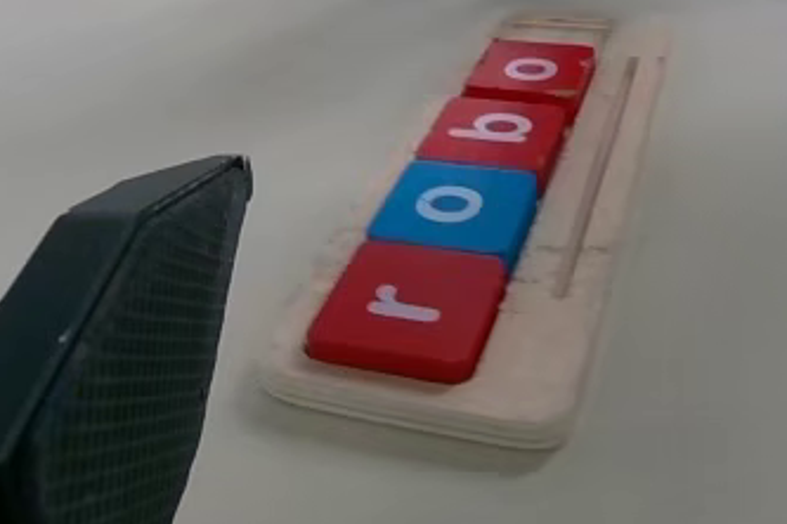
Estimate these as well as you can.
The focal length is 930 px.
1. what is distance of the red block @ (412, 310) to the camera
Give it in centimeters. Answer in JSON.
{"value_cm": 16.8}
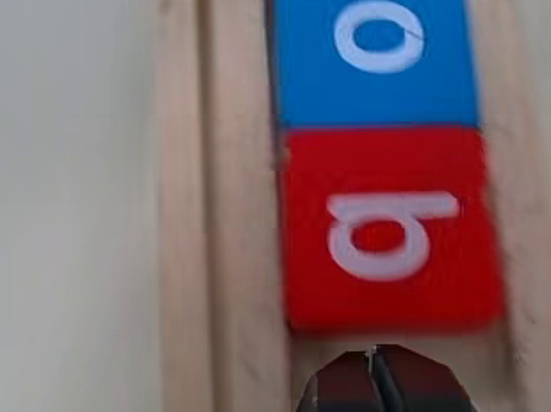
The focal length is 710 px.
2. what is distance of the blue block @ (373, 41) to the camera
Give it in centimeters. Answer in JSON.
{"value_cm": 10.9}
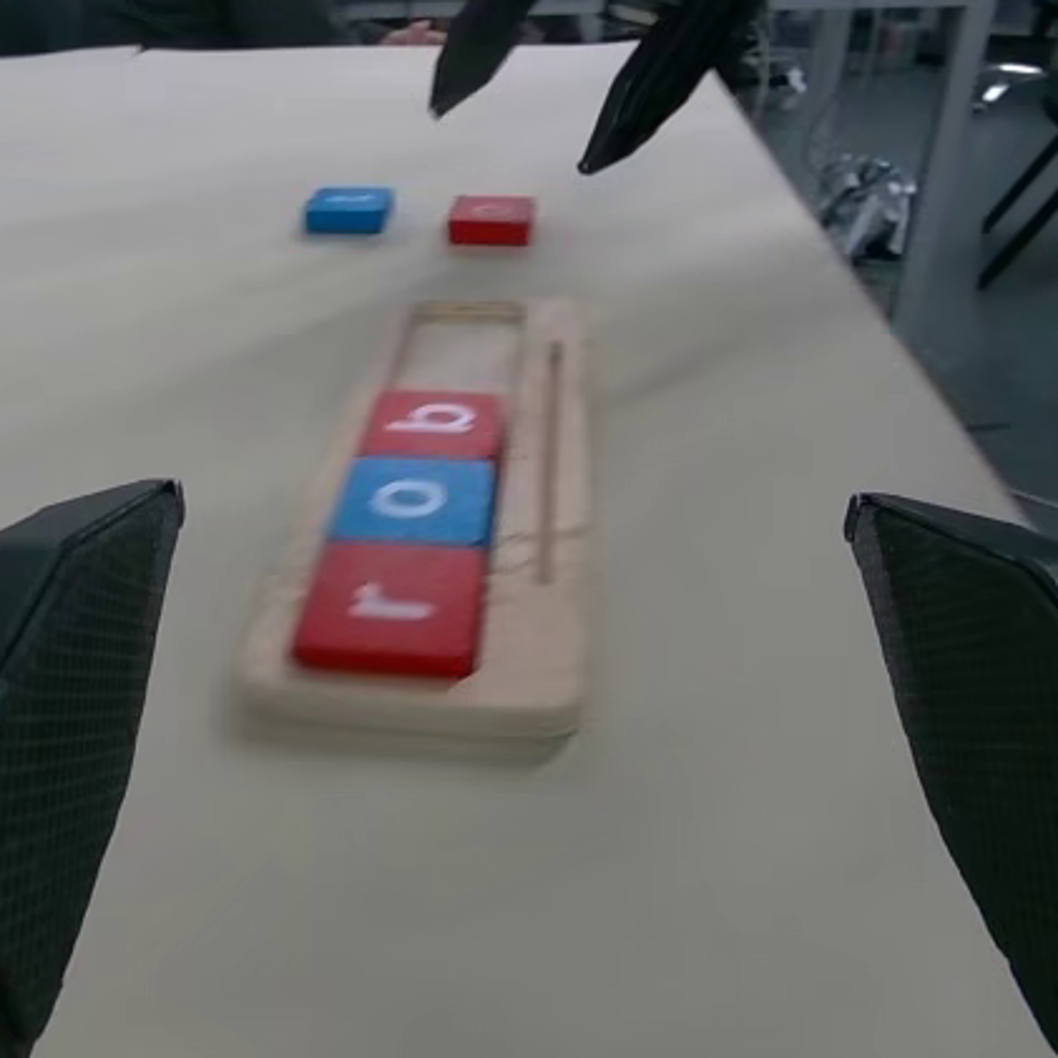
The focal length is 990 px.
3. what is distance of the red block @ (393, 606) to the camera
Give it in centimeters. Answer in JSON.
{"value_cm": 17.0}
